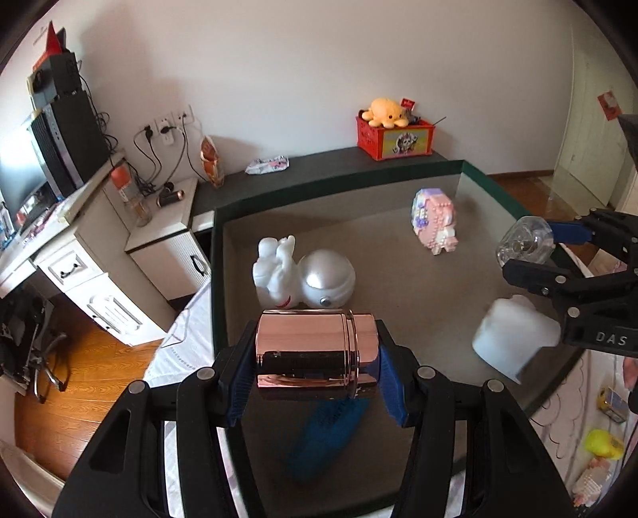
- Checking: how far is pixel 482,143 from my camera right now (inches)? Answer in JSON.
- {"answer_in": 51.2}
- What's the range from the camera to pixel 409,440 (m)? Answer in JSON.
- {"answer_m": 0.115}
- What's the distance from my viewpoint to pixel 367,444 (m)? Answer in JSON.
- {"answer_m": 0.118}
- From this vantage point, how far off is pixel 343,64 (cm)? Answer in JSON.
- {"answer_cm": 82.8}
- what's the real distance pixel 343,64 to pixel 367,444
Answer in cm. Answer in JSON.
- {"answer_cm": 122.9}
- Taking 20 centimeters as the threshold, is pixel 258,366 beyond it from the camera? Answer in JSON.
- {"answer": false}
